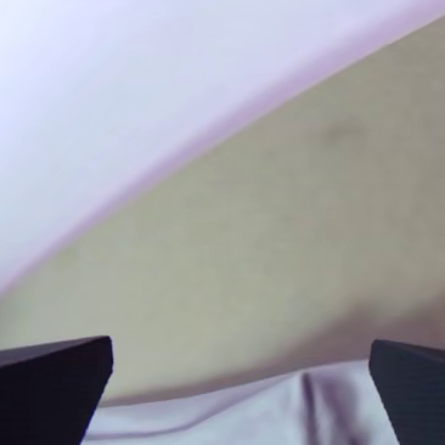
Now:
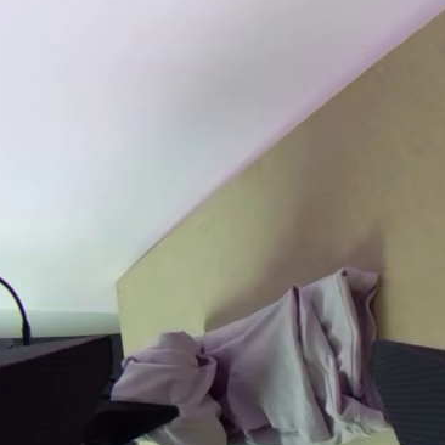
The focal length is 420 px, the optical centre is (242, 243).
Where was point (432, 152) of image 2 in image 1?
[270, 277]
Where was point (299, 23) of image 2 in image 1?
[104, 90]
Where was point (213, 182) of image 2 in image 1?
[13, 261]
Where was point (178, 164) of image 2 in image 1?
out of view
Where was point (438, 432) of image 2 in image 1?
on the gripper
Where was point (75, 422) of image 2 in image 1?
on the gripper
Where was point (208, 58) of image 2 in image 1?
out of view
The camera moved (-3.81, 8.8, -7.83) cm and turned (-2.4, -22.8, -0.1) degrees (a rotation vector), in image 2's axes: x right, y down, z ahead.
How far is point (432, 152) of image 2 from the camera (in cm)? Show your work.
In image 1: (270, 277)
Lens distortion: too large to triangulate
Depth ≈ 32.2 cm
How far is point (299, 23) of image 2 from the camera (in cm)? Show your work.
In image 1: (104, 90)
Lens distortion: too large to triangulate
Depth ≈ 33.7 cm
